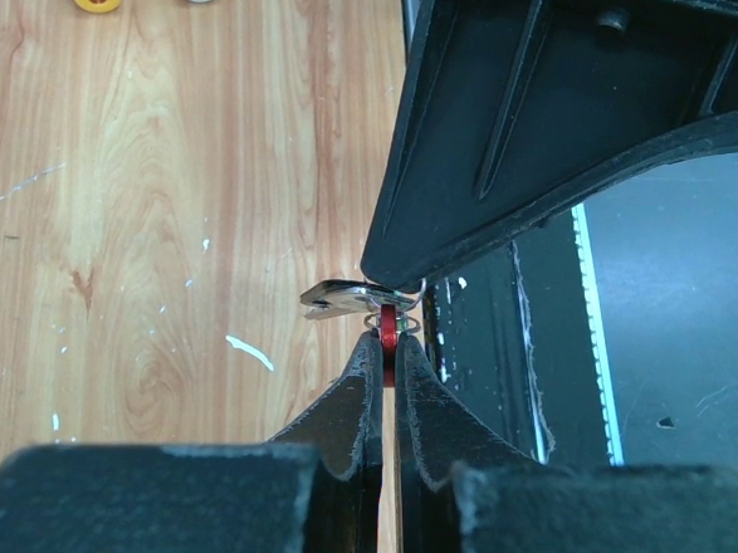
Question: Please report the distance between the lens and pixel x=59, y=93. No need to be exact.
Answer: 0.34 meters

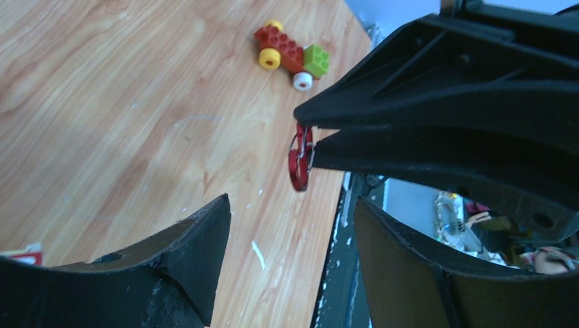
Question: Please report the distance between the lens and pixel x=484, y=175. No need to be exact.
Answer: 0.13 meters

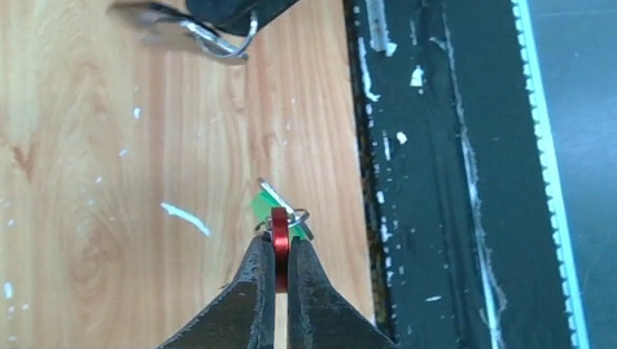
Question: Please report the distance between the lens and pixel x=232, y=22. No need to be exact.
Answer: 0.14 meters

